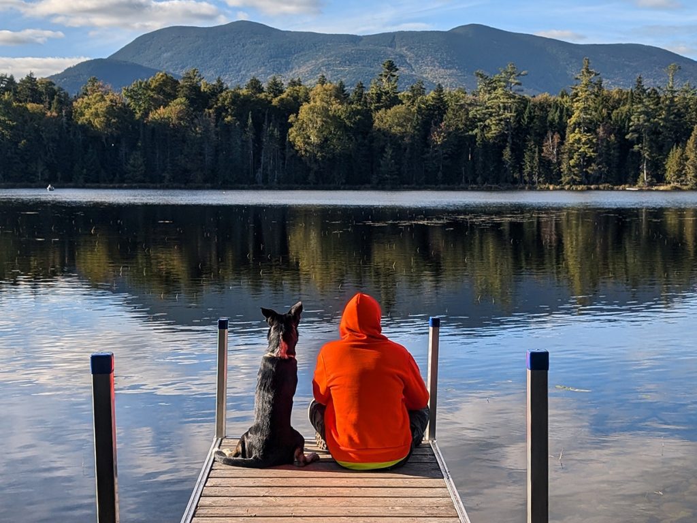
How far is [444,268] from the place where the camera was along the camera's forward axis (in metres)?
26.0

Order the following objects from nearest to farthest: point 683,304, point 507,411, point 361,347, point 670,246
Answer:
point 361,347
point 507,411
point 683,304
point 670,246

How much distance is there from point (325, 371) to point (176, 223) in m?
39.2

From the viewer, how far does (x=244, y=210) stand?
195ft

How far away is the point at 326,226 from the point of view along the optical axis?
4266cm

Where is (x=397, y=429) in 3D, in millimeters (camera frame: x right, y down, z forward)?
(367, 1248, 6562)

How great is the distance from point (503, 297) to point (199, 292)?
7.15m

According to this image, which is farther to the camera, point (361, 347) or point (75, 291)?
point (75, 291)

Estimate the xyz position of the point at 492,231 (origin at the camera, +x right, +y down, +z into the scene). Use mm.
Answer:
(6477, -1332, 39688)

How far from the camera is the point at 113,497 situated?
17.5 ft

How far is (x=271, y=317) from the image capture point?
6.76m

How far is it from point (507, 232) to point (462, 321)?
23.0m

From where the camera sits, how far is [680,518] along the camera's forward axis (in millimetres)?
7324

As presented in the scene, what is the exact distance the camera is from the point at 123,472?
27.8ft

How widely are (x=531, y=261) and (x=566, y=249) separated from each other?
4.53m

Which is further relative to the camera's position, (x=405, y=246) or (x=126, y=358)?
(x=405, y=246)

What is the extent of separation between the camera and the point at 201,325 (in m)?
16.5

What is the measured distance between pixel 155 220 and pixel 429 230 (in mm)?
15715

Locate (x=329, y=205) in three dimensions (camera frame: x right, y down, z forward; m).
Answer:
(-1.49, -4.31, 67.75)

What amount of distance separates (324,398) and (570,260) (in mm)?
22768

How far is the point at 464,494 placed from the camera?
25.9 feet

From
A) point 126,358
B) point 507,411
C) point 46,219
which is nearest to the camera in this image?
point 507,411

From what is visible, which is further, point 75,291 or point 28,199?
point 28,199
